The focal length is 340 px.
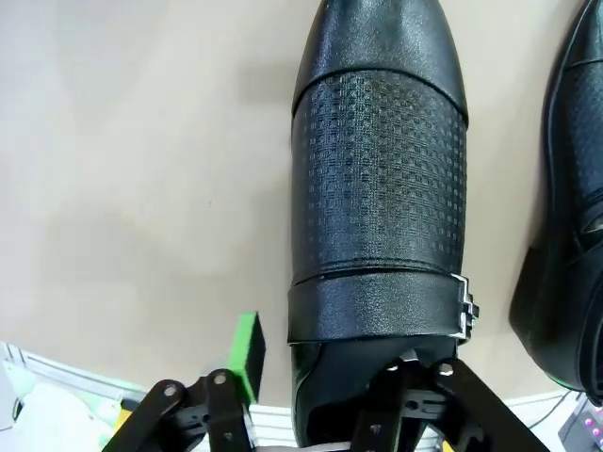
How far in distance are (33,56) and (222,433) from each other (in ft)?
0.73

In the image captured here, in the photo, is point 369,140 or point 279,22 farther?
point 279,22

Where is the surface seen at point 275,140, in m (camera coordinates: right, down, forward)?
(-0.015, -0.046, 0.168)

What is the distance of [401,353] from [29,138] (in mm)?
230

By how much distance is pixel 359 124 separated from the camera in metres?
0.12

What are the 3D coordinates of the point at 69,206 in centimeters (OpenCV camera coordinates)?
(-14.3, -1.6, 17.3)

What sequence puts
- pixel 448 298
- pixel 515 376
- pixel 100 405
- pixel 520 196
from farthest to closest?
pixel 100 405 → pixel 515 376 → pixel 520 196 → pixel 448 298

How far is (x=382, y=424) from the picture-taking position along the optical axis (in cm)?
7.5

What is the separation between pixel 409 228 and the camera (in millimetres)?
113

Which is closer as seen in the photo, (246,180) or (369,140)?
(369,140)

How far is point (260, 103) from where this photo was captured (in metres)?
0.16

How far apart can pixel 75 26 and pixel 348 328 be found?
20.7 cm

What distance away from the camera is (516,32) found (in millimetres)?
148

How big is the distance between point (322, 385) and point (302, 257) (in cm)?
4.5

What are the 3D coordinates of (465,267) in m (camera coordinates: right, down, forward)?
(0.102, 0.023, 0.200)

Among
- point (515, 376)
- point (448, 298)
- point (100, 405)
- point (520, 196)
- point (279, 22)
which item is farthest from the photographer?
point (100, 405)

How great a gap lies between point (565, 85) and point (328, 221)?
0.17 m

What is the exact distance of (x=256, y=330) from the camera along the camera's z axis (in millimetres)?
131

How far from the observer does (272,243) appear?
0.19 m

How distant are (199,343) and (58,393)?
1.252 ft

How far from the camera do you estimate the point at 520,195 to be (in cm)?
18.4

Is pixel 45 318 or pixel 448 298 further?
pixel 45 318

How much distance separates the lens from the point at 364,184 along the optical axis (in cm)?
11.5
